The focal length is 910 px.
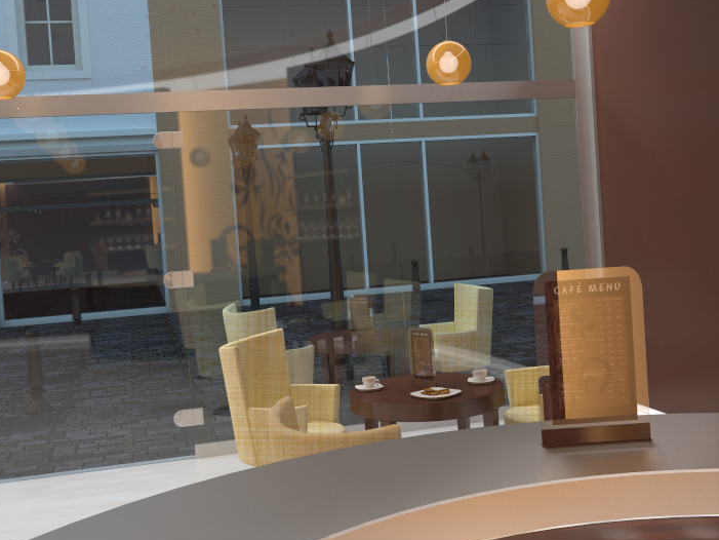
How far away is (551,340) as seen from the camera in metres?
2.16

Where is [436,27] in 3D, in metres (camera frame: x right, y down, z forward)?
(0.59, -1.86, 6.93)

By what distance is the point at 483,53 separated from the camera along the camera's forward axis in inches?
277

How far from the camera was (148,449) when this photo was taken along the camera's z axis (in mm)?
6544

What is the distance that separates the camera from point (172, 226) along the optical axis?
652 centimetres

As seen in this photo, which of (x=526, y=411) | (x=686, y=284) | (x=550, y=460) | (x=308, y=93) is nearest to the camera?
(x=550, y=460)

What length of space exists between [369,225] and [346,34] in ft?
4.72

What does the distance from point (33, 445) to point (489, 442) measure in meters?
4.92

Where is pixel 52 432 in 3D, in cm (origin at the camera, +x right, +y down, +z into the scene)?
(-214, 113, 638)

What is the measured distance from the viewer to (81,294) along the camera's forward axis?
20.9ft

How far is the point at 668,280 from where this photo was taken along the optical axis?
253 inches

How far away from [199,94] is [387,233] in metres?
1.72

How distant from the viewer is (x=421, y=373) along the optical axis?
206 inches

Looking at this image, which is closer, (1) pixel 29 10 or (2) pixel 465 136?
(1) pixel 29 10

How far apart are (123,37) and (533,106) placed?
3160 mm

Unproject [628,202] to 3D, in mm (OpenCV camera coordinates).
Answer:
(2028, -508, 6844)

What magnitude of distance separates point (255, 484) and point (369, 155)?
5011 millimetres

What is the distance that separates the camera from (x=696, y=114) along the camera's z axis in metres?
5.91

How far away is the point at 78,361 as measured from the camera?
6.40m

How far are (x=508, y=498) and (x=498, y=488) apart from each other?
3 cm

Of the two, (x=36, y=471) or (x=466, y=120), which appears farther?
(x=466, y=120)

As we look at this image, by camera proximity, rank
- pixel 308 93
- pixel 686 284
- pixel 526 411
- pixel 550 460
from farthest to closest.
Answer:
pixel 308 93 > pixel 686 284 > pixel 526 411 > pixel 550 460

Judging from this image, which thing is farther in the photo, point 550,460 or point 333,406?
point 333,406
